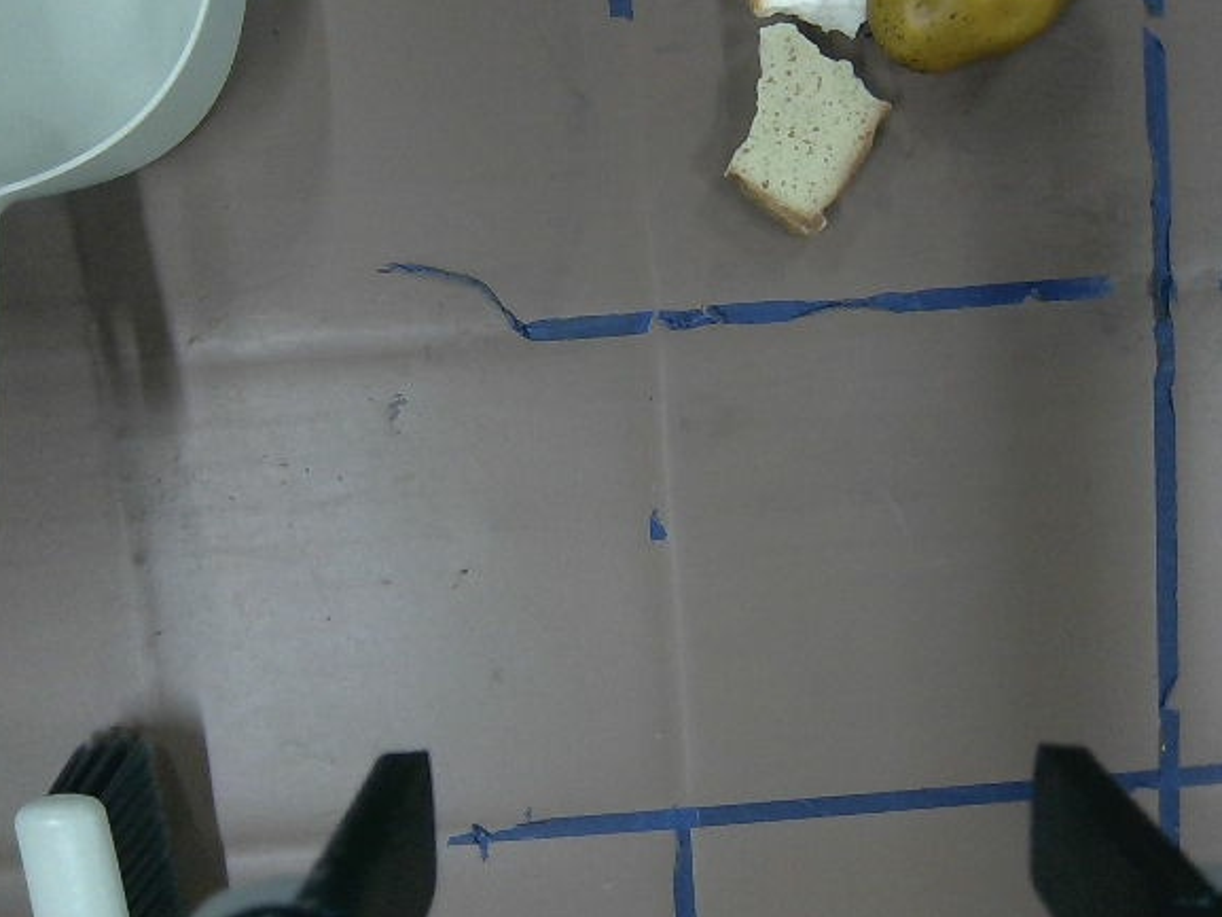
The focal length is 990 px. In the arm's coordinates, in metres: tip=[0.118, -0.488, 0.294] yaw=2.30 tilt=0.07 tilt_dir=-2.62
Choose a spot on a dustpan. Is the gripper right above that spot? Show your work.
Dustpan: at (109, 15)
Spot straight below the gripper: (675, 516)
Error right in the picture ≈ -0.245 m
Error up in the picture ≈ 0.228 m
Picture right, in the arm's axes = (cos(yaw), sin(yaw)) = (cos(2.30), sin(2.30)) = (-0.666, 0.746)
Picture up, in the arm's axes = (-sin(yaw), cos(yaw)) = (-0.746, -0.666)
Move = error right * picture right + error up * picture up = -0.245 * (-0.666, 0.746) + 0.228 * (-0.746, -0.666) = (-0.007, -0.335) m
Target = tip + move = (0.118, -0.488) + (-0.007, -0.335) = (0.111, -0.823) m
Distance to move = sqrt((-0.007)^2 + (-0.335)^2) = 0.335 m
Lined up (within 0.02 m)? 0.335 >= 0.02, so no
